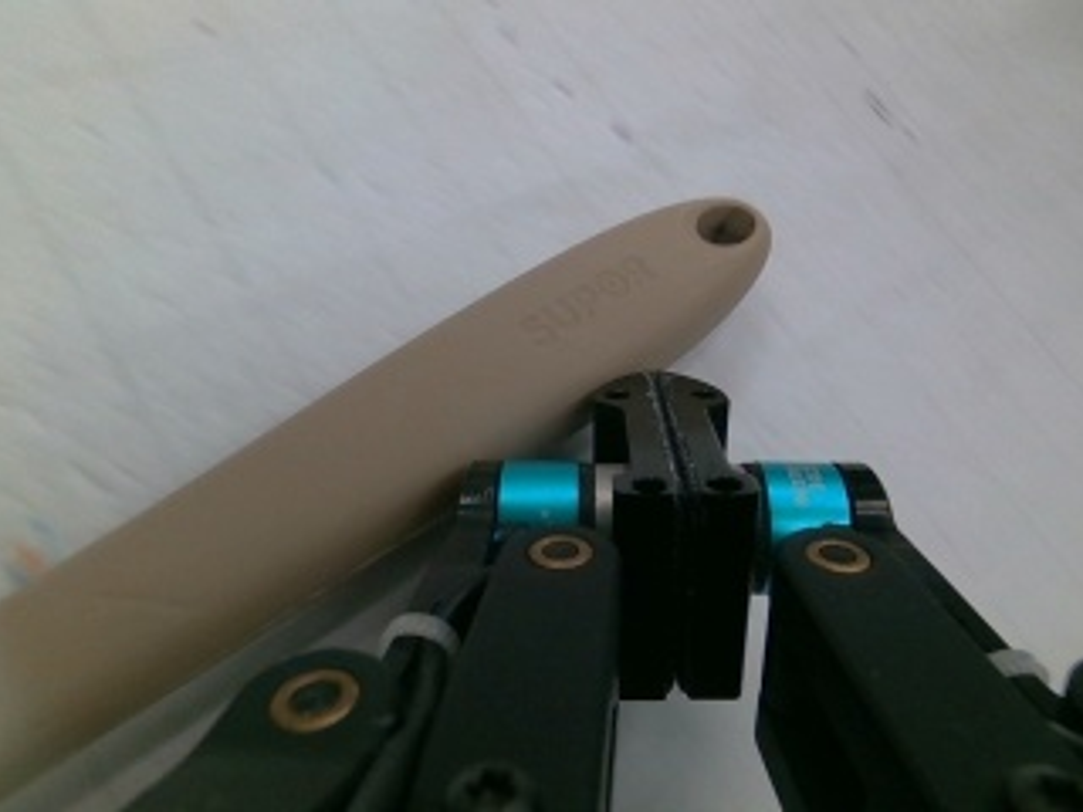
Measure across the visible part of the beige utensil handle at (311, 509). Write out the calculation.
Real size ~ 1.8 cm
Edges: (264, 434), (350, 571)
Size in the image = sqrt((350 - 264)**2 + (571 - 434)**2) = 162 px
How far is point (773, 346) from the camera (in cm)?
13.5
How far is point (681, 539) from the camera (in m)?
0.074
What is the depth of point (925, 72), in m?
0.194
